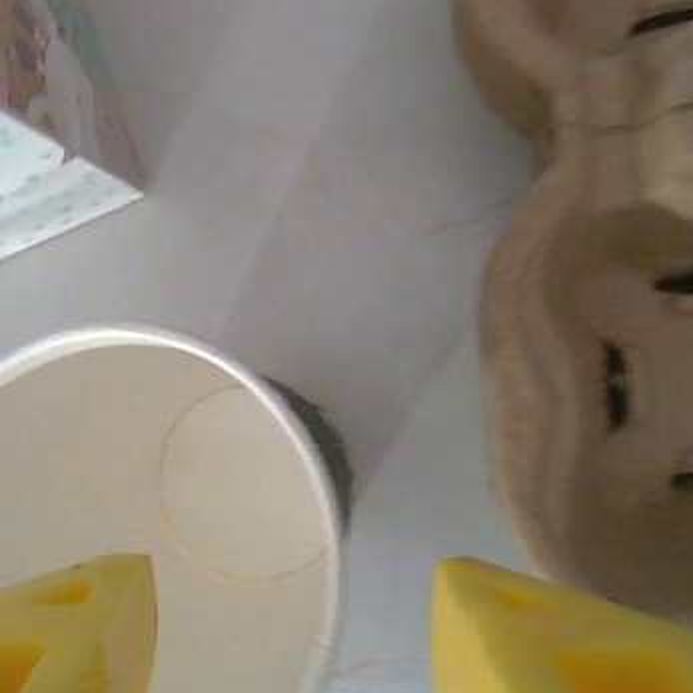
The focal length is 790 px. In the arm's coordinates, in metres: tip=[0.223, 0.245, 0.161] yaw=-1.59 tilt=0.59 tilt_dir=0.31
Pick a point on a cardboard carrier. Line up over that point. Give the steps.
Cardboard carrier: pixel (688, 396)
Where the gripper would land: (395, 468)
Error right in the picture ~ 0.072 m
Error up in the picture ~ 0.023 m
Picture right, in the arm's axes = (cos(yaw), sin(yaw)) = (cos(-1.59), sin(-1.59)) = (-0.019, -1.000)
Picture up, in the arm's axes = (-sin(yaw), cos(yaw)) = (1.000, -0.019)
Move = error right * picture right + error up * picture up = 0.072 * (-0.019, -1.000) + 0.023 * (1.000, -0.019) = (0.022, -0.072) m
New position = tip + move = (0.223, 0.245) + (0.022, -0.072) = (0.245, 0.173) m
Distance to move = sqrt(0.022**2 + (-0.072)**2) = 0.075 m
Lined up already (within 0.02 m)? 0.075 >= 0.02, so no
